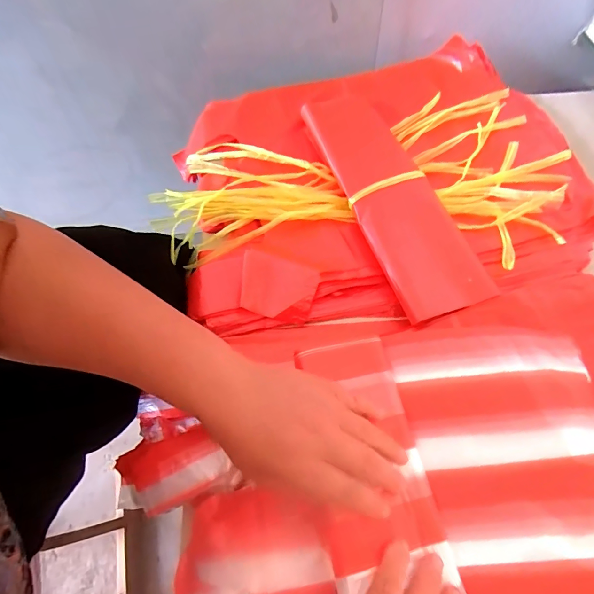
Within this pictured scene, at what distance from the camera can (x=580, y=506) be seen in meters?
0.293

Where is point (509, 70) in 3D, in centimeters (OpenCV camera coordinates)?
(39.9, -42.6, 69.5)

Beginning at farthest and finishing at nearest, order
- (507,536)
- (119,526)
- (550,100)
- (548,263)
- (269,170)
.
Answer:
(119,526)
(550,100)
(269,170)
(548,263)
(507,536)

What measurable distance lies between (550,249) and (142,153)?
36.68 inches

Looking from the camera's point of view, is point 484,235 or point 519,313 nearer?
point 519,313

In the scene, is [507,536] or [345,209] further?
[345,209]

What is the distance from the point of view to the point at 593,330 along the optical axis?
380 millimetres

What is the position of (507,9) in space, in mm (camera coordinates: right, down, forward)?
(347, -472, 608)

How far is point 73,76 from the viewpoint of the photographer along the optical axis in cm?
73.2

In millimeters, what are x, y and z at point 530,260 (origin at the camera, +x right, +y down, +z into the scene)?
(281, -44, 446)

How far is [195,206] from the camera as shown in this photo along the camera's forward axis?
47.3cm

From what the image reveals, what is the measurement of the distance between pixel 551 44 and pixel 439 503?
781mm

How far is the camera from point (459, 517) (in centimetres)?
30.6

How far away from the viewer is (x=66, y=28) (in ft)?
1.981

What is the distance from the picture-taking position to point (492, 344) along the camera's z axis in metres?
0.366

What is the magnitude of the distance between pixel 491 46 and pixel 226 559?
849 mm

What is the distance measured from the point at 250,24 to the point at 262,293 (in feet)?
1.913

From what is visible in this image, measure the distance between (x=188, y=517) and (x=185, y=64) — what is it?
776mm

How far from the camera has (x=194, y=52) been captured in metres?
0.706

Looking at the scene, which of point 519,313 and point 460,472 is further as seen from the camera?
point 519,313

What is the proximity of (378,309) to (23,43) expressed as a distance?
76.0 cm

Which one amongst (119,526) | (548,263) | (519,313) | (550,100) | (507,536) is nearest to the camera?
(507,536)

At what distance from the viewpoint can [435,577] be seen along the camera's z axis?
0.277m
